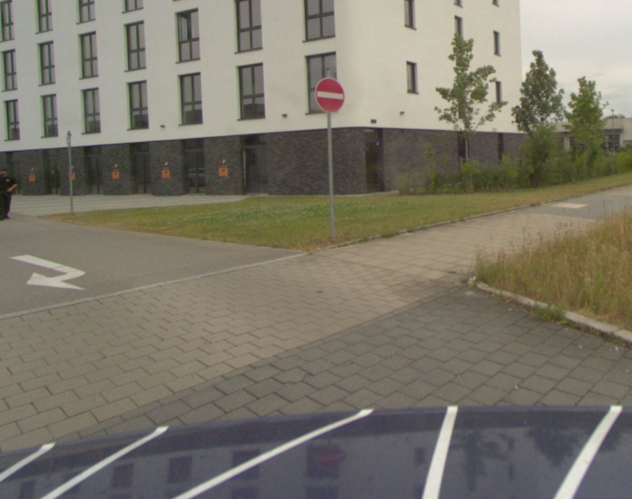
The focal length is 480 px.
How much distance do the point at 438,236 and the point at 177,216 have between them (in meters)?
10.6

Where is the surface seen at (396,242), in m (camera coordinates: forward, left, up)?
(8.65, -1.46, 0.09)

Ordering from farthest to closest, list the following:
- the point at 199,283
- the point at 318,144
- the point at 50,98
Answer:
1. the point at 50,98
2. the point at 318,144
3. the point at 199,283

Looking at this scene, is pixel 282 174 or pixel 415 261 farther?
pixel 282 174

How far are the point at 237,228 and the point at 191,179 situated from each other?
15670mm

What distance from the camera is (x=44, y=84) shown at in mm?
34020

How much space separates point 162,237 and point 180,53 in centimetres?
1702

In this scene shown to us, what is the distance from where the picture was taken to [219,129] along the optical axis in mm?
25058

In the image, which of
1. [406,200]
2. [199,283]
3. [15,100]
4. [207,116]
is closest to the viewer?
[199,283]

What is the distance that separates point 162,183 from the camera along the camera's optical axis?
28246mm

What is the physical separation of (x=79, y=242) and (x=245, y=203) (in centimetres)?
793

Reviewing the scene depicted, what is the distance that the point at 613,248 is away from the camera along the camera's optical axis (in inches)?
252

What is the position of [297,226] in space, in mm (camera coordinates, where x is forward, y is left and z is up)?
(12046, 321, 569)

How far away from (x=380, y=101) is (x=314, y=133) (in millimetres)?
3190

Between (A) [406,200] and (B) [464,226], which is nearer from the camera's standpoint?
(B) [464,226]

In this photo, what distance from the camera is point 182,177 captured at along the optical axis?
27.3 m

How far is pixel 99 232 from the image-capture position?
15430 millimetres

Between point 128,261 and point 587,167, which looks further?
point 587,167

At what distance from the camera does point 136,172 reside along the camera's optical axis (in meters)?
27.9

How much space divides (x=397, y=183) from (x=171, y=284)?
40.7ft

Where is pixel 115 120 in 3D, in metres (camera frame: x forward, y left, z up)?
(30.00, 10.53, 7.28)

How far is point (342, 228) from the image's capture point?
36.2 ft

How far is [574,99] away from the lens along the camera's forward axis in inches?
1051
